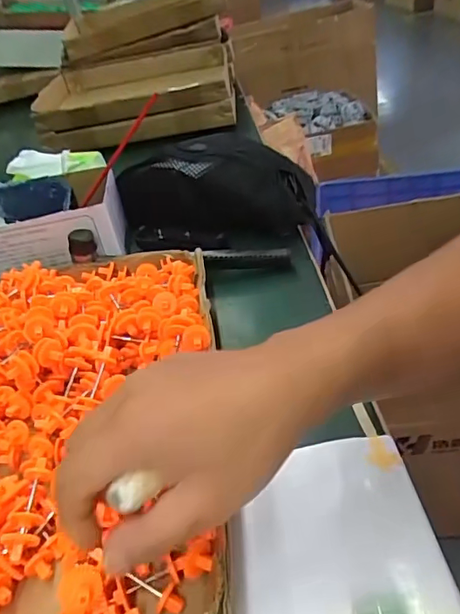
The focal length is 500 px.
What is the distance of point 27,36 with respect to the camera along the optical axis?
1366 mm

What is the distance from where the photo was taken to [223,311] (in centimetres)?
50.2

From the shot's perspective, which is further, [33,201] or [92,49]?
[92,49]

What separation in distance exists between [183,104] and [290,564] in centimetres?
77.1

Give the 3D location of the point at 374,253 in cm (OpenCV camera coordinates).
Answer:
(29.4, -11.0, 100.4)

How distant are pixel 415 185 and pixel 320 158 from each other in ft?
1.450

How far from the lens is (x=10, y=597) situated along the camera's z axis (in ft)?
0.972

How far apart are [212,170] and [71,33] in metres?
0.780

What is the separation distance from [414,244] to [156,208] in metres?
0.606

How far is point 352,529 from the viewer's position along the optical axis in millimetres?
314

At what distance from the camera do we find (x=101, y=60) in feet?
3.479

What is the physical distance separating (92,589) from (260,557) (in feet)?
0.322

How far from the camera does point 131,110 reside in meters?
0.876

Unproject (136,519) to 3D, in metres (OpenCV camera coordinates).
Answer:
(-0.043, 0.098, 0.236)

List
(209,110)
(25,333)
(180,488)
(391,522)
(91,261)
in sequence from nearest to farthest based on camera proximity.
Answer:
(180,488) → (391,522) → (25,333) → (91,261) → (209,110)

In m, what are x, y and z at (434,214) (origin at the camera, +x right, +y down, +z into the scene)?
(0.403, -0.183, 0.965)

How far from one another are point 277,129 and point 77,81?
0.504 metres

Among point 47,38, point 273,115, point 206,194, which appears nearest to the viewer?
point 206,194

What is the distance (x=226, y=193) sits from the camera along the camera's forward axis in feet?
1.915

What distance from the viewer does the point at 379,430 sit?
14.37 inches

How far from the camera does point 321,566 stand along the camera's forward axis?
0.987 feet

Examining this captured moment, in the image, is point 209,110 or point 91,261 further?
point 209,110

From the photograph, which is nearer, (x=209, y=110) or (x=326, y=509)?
(x=326, y=509)
